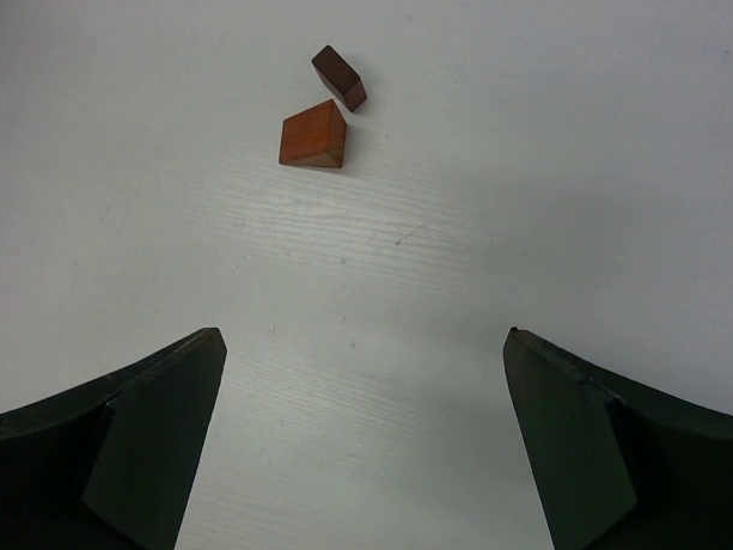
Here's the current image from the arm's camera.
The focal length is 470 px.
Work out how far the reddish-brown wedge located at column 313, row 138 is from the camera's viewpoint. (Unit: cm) Around 26.6 cm.
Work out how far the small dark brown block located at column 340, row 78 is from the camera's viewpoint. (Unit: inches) Around 10.5 in.
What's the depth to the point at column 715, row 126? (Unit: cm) 26.5 cm.
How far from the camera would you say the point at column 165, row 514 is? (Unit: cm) 10.8 cm or so.
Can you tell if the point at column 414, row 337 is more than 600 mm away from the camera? no
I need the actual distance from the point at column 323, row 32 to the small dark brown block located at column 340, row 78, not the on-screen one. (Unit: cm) roughly 5.6 cm
